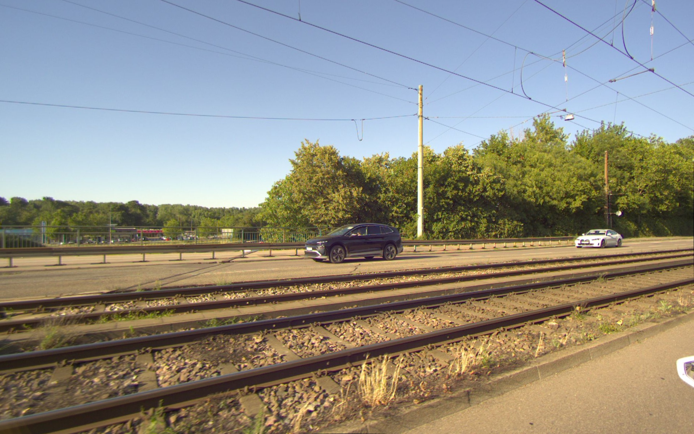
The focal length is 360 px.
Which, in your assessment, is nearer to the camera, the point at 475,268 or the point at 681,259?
the point at 475,268

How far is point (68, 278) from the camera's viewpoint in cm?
910

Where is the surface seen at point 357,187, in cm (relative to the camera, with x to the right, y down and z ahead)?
(60, -231, 2655)

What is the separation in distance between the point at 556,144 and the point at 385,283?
46.6 m

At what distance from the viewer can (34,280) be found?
873 centimetres

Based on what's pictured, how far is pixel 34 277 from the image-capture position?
942 cm

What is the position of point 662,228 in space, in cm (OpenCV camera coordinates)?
(5409, 142, 6149)

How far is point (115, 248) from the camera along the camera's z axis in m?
13.6

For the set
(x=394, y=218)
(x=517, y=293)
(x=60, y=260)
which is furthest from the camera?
(x=394, y=218)

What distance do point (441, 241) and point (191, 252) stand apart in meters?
17.9

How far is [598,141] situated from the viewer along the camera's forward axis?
182 ft

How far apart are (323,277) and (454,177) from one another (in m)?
24.9

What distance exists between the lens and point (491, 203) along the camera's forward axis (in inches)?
1312

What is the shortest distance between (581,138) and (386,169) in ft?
149

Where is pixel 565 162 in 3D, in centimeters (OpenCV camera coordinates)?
(2599, -660, 4280)

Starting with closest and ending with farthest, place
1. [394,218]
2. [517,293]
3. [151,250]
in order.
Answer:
1. [517,293]
2. [151,250]
3. [394,218]

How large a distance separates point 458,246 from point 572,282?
608 inches

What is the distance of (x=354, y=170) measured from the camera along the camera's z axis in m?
28.5

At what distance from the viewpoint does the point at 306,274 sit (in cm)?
936

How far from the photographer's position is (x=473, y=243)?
1021 inches

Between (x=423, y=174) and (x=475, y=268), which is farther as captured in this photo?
(x=423, y=174)

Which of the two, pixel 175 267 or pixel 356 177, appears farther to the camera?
pixel 356 177

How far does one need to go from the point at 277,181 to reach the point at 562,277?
23219 mm
